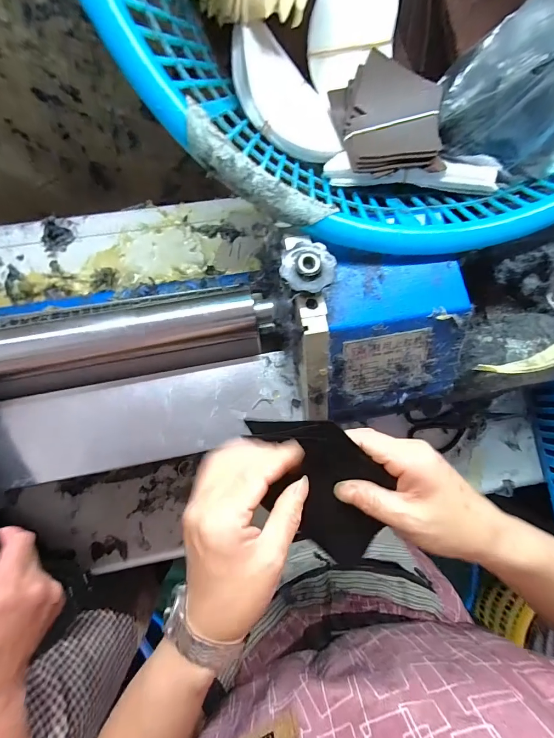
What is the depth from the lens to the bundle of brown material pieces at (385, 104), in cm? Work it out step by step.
Edge pixels: (378, 50), (378, 174)
Actual size across the line of sight ≈ 11.6 cm
Apparent size = 174 − 50 = 124 px
Focal length ≈ 350 px
Distance = focal length × actual size / apparent size = 350 × 11.6 / 124 = 32.7 cm
